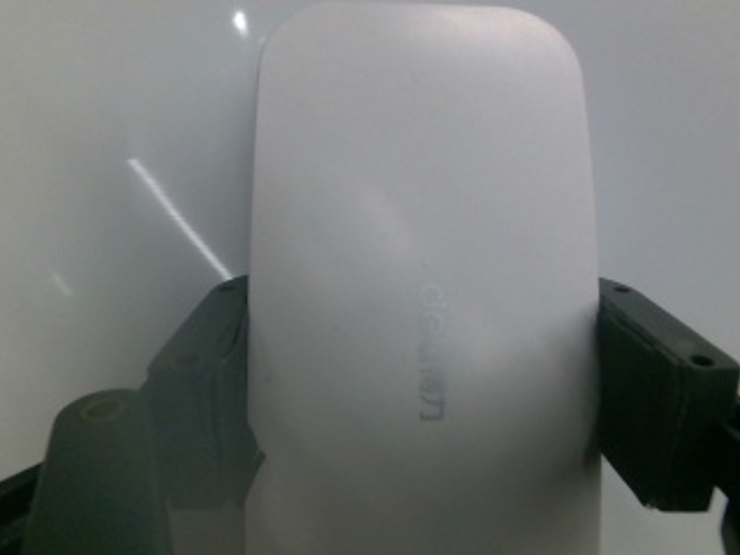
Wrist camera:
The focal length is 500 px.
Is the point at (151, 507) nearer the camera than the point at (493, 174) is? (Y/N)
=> Y
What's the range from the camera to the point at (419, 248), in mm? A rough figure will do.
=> 84 millimetres
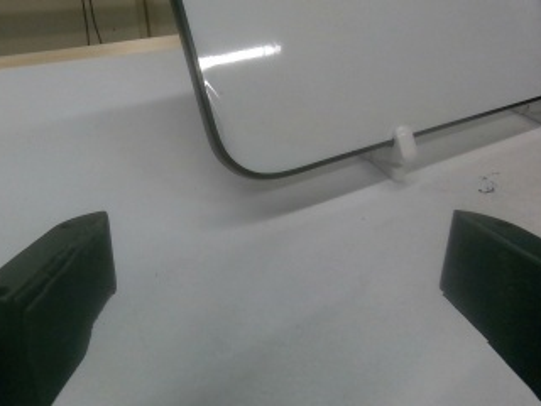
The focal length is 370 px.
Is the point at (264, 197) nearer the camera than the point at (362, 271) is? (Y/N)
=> N
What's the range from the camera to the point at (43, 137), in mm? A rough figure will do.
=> 259 millimetres
